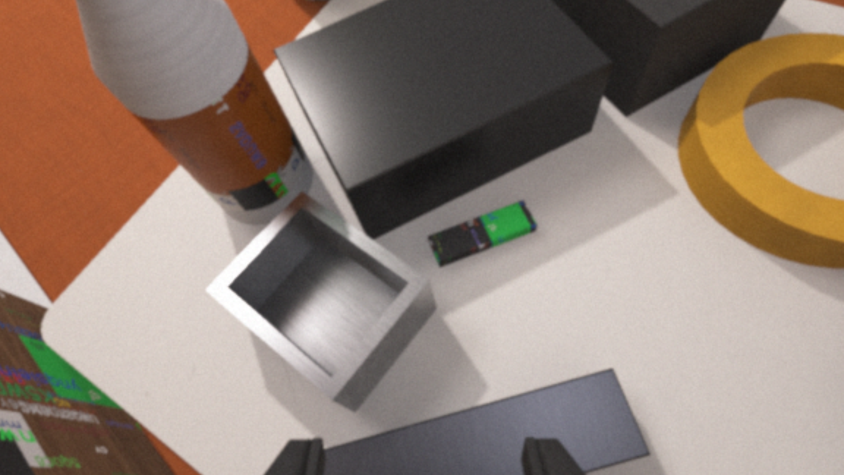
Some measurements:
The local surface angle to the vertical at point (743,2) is 0°.
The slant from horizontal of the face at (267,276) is 90°.
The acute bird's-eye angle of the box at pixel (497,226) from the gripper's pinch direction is 20°.
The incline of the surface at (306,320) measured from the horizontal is 0°.
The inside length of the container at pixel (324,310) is 0.06 m.
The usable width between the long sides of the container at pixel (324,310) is 0.05 m.
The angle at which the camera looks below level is 63°.
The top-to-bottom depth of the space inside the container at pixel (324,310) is 0.03 m.
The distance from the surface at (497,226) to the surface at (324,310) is 0.09 m.
